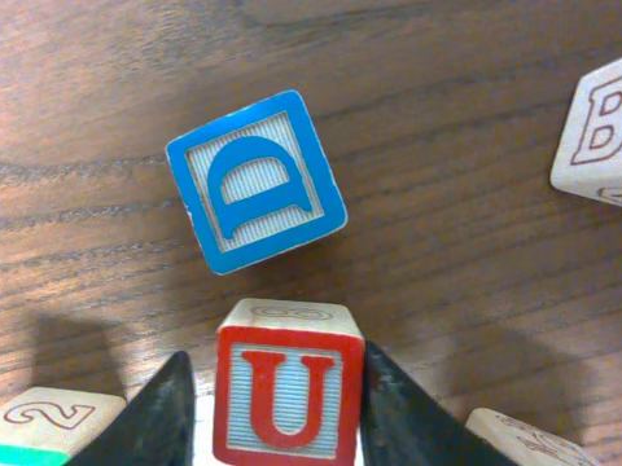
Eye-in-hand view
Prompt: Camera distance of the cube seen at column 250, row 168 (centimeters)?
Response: 8.6 cm

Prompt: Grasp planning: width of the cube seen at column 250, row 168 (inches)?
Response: 1.2 in

